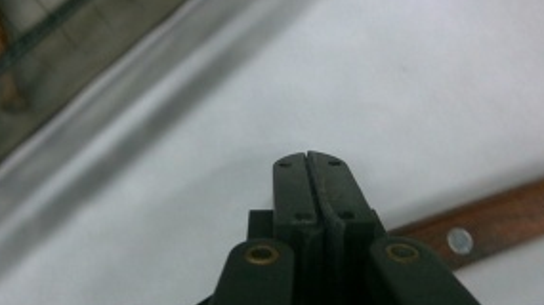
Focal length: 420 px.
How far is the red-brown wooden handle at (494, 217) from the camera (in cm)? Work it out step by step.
Actual size ≈ 1.3 cm
Opposite edges: (488, 199), (504, 248)
Size in pixels = √((504 − 488)² + (248 − 199)²) = 52 px
Distance = focal length × actual size / size in pixels = 420 × 1.3 / 52 = 10.5 cm
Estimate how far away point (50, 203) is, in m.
0.114
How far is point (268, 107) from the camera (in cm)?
11.7
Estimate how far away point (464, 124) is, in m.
0.114
